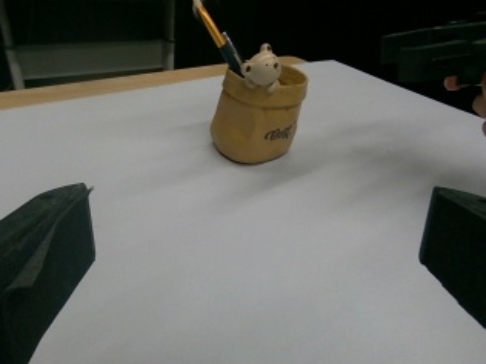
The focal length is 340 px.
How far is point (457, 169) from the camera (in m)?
0.363
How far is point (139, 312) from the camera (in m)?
0.185
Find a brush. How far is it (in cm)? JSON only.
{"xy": [219, 37], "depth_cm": 29.5}
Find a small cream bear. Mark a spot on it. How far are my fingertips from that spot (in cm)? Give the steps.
Where the fingertips would meet: pixel (252, 202), depth ≈ 11.4 cm
Small cream bear: pixel (260, 68), depth ≈ 25.9 cm
Ahead = object depth - fingertip depth = 25.9 - 11.4 = 14.5 cm
Right of the fingertips ≈ 1.9 cm
Down from the fingertips ≈ -9.5 cm
Straight-line distance = sqrt(ahead^2 + right^2 + down^2) = sqrt(14.5^2 + 1.9^2 + (-9.5)^2) = 17.4 cm
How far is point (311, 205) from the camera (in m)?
0.282
